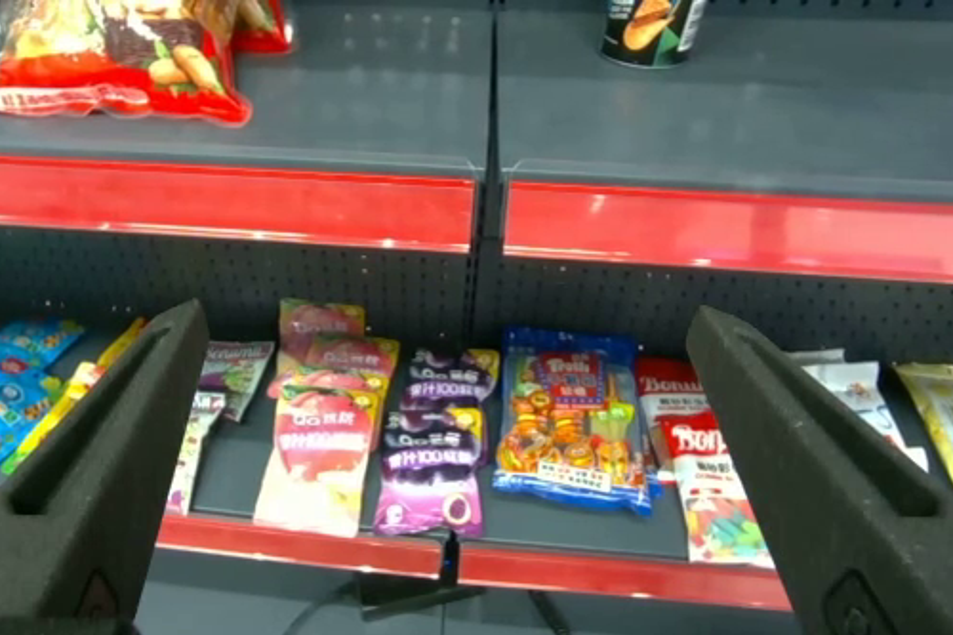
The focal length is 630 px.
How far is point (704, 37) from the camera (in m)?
0.498
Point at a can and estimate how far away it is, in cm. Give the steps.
Position in the image: (631, 40)
Edge pixels: (605, 33), (694, 33)
Size in the image = 694 - 605 = 89 px
Real size: about 6.0 cm
Depth = focal length * real size / size in the image = 630 * 6.0 / 89 = 42.5 cm
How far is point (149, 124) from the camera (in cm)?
38.4
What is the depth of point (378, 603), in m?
0.901
